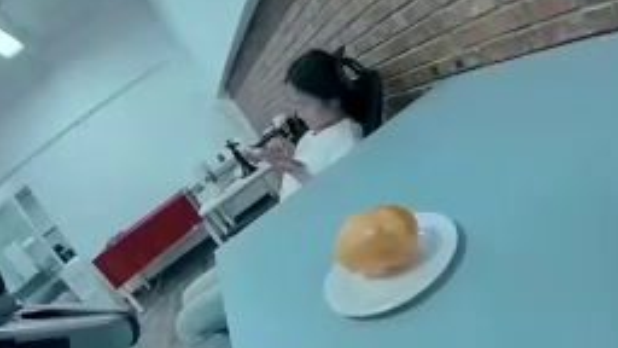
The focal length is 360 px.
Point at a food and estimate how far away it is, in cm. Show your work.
Pixel: (380, 242)
Opposite edges: (336, 241), (416, 241)
Span in pixels = 416 − 336 = 80 px
Physical span ≈ 7.7 cm
Distance = focal length × physical span ÷ span in pixels = 360 × 7.7 ÷ 80 = 34.6 cm
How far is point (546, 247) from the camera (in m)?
0.271
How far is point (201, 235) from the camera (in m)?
4.182
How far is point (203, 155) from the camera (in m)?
4.124
